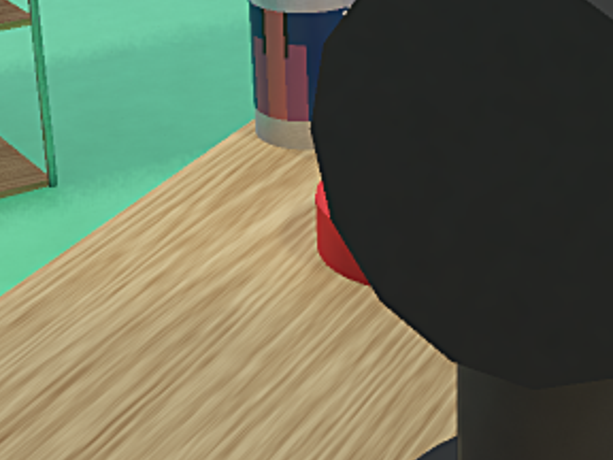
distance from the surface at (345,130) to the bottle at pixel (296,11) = 39.0cm.
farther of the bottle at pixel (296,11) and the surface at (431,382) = The bottle at pixel (296,11).
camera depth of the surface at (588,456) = 37.4cm.
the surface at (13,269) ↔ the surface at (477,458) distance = 194.1cm.
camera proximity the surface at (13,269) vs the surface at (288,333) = The surface at (288,333).
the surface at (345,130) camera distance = 35.8cm.
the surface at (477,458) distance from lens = 39.9cm.
